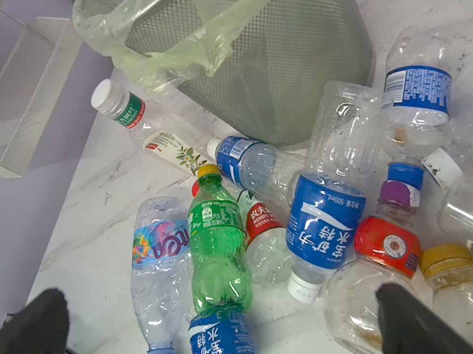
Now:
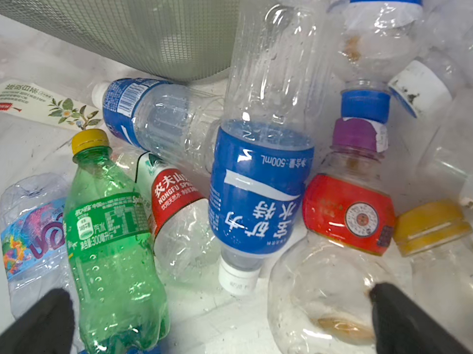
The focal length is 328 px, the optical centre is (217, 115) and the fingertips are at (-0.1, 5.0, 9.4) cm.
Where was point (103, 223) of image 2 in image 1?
[219, 214]
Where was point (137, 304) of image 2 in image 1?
[235, 280]
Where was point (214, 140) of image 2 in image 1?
[296, 183]
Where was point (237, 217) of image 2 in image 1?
[307, 235]
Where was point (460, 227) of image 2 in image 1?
[466, 262]
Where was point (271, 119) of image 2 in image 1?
[336, 172]
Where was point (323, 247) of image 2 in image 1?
[367, 266]
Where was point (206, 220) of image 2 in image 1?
[284, 241]
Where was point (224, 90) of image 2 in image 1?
[305, 151]
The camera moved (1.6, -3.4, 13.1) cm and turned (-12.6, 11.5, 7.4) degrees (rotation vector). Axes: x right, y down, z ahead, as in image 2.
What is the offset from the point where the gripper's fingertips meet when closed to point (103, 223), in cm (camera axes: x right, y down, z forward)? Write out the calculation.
Match in image 1: (219, 214)
Lens distortion: small, but non-square pixels can throw off triangulation
Estimated depth ~ 23.2 cm
Right of the camera ~ -8.1 cm
Down from the camera ~ 7.2 cm
From the fingertips = (right, down, depth) - fingertips = (-8.1, 7.2, 23.2) - (-0.1, 5.0, 9.4) = (-8.0, 2.2, 13.8) cm
Would closing now pinch that exact spot? no
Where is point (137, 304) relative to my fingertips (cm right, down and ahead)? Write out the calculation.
Match in image 1: (235, 280)
Lens distortion: small
Corrected for the turn = (235, 280) rotated by (12.6, -11.5, -7.4) degrees = (185, 199)
Shift in y = 199 - 304 = -105 px
Pixels from centre = 199 - 115 = 84 px
Depth = (focal length * move down - pixels from centre * move ahead) / shift = (328 * (-3.4) - 84 * 13.1) / (-105) = (-1115.2 - 1100.4) / (-105) = -2215.6 / (-105) = 21.1 cm
Right of the camera ~ -5.2 cm
Down from the camera ~ 11.4 cm
From the fingertips = (right, down, depth) - fingertips = (-5.2, 11.4, 21.1) - (-0.1, 5.0, 9.4) = (-5.1, 6.4, 11.7) cm
Would closing now pinch that exact spot? no
